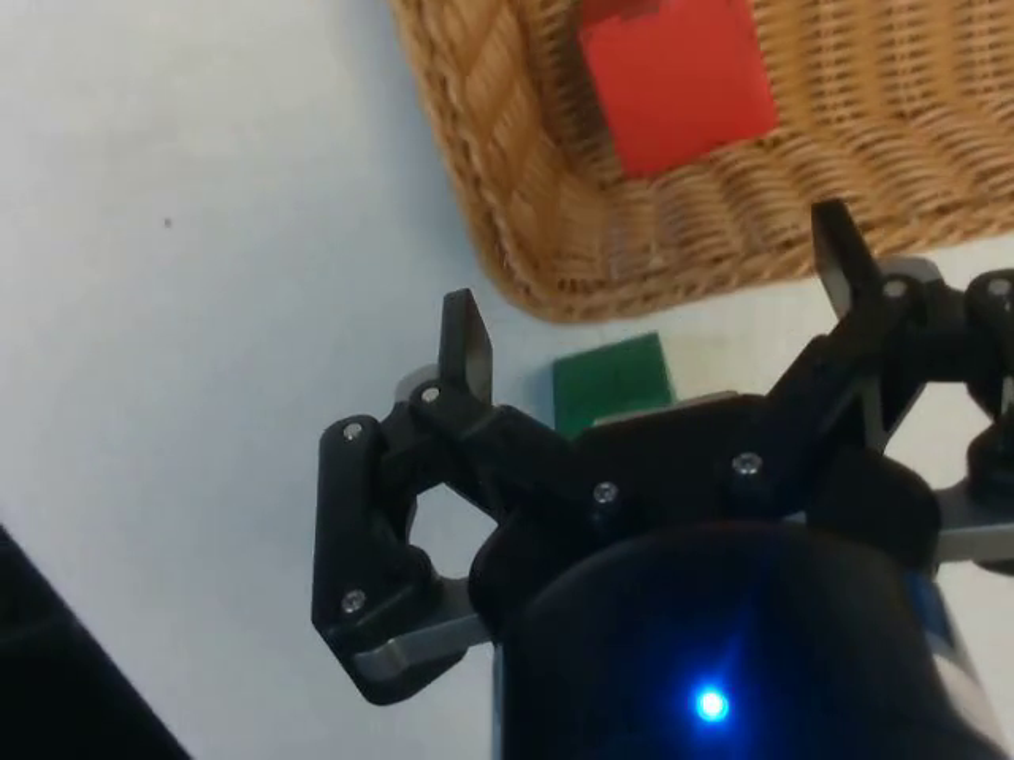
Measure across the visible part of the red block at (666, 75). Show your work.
Real size ≈ 4.8 cm
Edge pixels: (598, 92), (760, 52)
Size in the image = sqrt((760 - 598)^2 + (92 - 52)^2) = 167 px
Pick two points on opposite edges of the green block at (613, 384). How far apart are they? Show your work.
Real size ≈ 4.8 cm
Edge pixels: (555, 401), (666, 369)
Size in the image = sqrt((666 - 555)^2 + (401 - 369)^2) = 116 px
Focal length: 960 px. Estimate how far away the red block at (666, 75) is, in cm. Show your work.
Depth = focal length * real size / size in the image = 960 * 4.8 / 167 = 27.6 cm
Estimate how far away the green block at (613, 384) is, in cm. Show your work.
Depth = focal length * real size / size in the image = 960 * 4.8 / 116 = 39.7 cm
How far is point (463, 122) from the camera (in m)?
0.301
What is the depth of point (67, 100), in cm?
36.9
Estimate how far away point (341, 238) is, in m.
0.399
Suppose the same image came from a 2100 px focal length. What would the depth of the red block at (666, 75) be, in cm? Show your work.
Depth = focal length * real size / size in the image = 2100 * 4.8 / 167 = 60.4 cm
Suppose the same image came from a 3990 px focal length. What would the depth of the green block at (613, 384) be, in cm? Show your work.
Depth = focal length * real size / size in the image = 3990 * 4.8 / 116 = 165.1 cm
